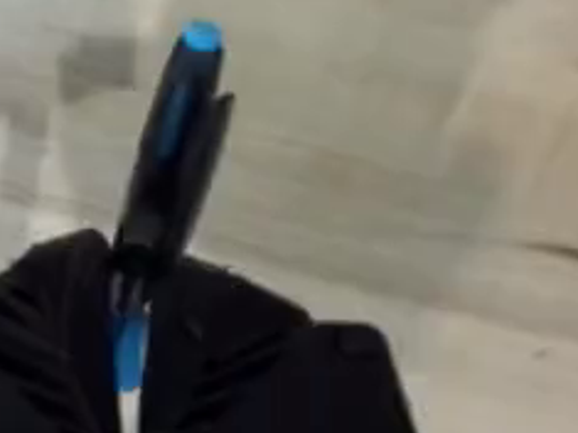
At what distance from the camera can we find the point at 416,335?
0.332 meters

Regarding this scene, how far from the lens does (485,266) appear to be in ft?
1.055

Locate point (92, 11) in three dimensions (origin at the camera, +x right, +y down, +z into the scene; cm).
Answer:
(-5.6, -5.9, 25.1)

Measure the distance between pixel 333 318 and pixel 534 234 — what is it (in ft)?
0.235

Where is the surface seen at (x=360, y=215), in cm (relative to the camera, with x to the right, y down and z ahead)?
(2.2, 0.0, 30.3)

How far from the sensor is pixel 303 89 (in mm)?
276

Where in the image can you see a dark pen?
(166,168)

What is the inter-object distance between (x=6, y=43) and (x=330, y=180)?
111 millimetres

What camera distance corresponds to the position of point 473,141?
0.971 ft

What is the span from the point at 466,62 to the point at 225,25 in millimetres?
73

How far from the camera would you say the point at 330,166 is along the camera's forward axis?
0.957 feet

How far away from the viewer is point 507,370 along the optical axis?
347mm

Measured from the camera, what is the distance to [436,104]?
28.7 centimetres

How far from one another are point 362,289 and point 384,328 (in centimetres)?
1.9

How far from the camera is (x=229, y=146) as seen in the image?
0.282 metres
